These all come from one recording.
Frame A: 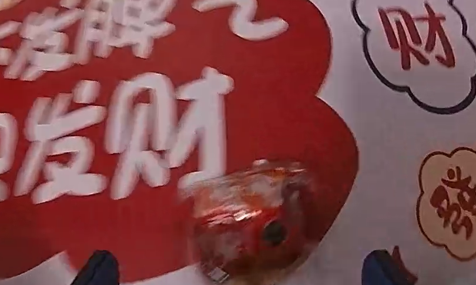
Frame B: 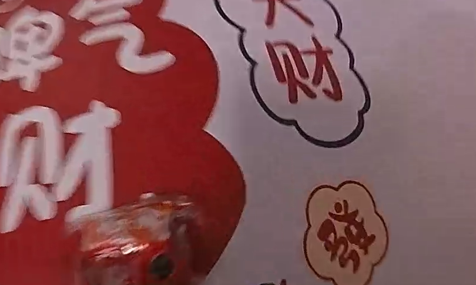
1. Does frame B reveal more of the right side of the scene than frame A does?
Yes.
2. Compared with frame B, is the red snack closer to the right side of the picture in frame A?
Yes.
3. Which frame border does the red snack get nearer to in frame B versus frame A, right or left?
Left.
